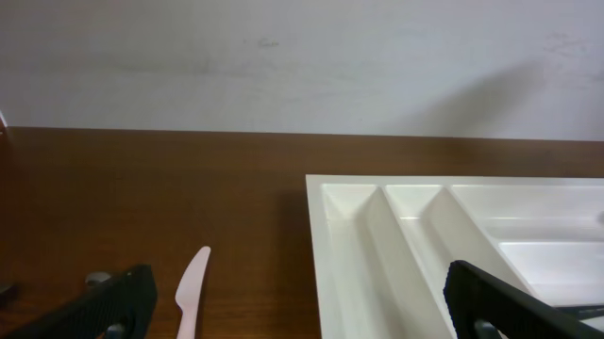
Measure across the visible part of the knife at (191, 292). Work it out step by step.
Physical size ≈ 2.2 cm
Opposite edges: (177, 290), (200, 294)
Size in pixels = √((200 - 177)² + (294 - 290)²) = 23 px
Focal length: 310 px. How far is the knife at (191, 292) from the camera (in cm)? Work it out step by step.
Distance from the camera = focal length · physical size / size in pixels = 310 · 2.2 / 23 = 29.7 cm
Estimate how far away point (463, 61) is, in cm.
56.8
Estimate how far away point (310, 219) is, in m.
0.318
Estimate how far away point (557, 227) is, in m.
0.395
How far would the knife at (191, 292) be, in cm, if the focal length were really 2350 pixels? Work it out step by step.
Distance from the camera = focal length · physical size / size in pixels = 2350 · 2.2 / 23 = 224.8 cm
